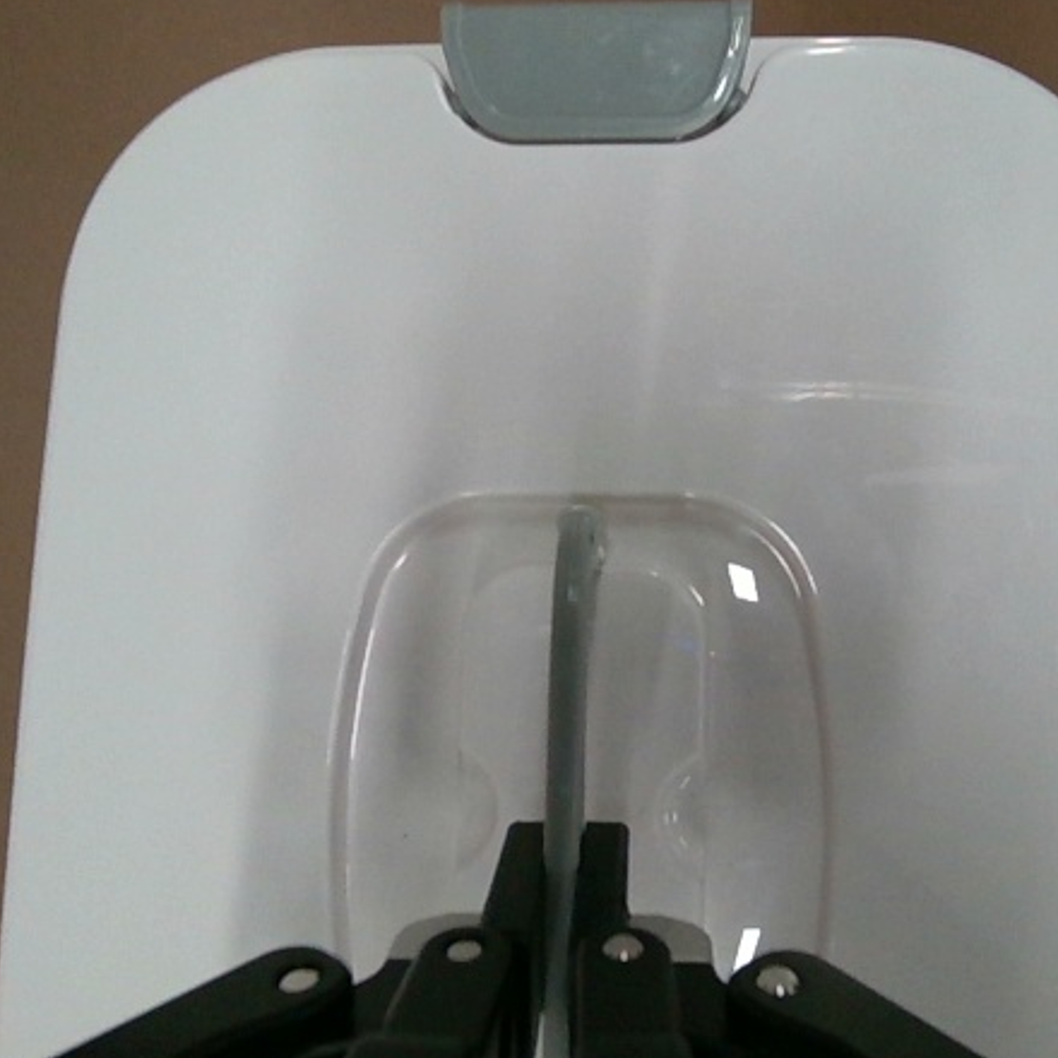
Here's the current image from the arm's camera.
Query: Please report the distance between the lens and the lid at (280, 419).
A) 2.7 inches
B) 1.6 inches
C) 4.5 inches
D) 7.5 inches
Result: D
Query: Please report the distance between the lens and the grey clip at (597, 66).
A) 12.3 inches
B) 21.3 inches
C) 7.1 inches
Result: C
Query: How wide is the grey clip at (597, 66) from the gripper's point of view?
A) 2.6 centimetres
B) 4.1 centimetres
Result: A
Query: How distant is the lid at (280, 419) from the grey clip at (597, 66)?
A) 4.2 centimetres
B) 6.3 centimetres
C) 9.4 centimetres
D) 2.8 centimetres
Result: C
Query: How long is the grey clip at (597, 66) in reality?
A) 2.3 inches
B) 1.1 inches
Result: A
